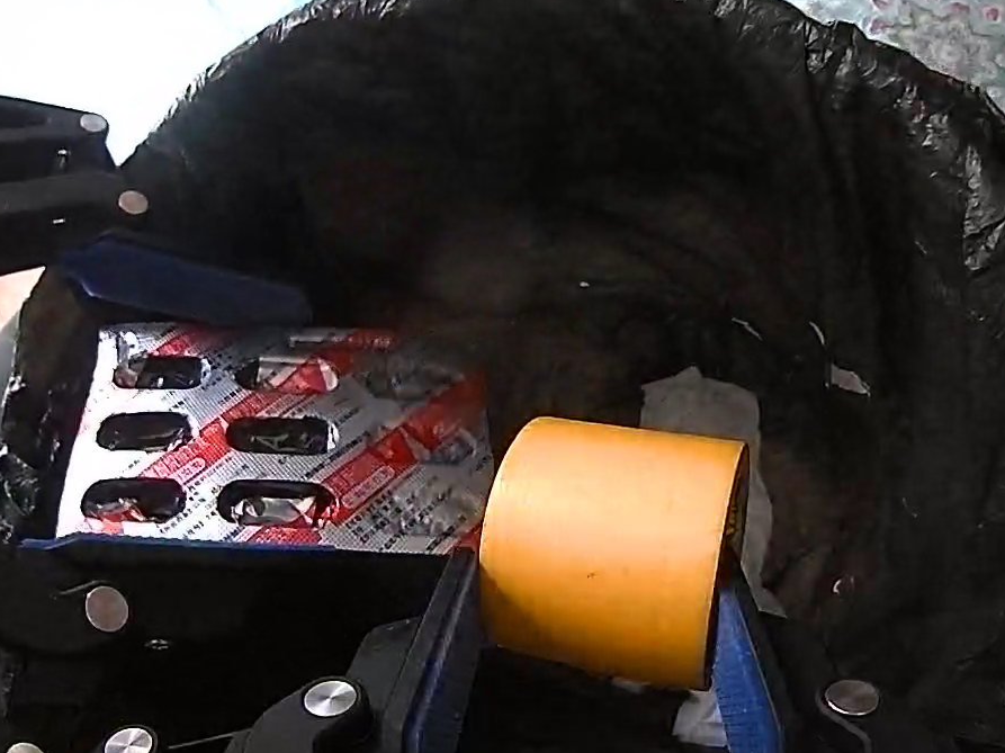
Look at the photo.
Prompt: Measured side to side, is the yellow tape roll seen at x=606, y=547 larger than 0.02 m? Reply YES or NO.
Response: YES

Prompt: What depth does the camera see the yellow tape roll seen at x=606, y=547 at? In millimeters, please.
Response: around 107 mm

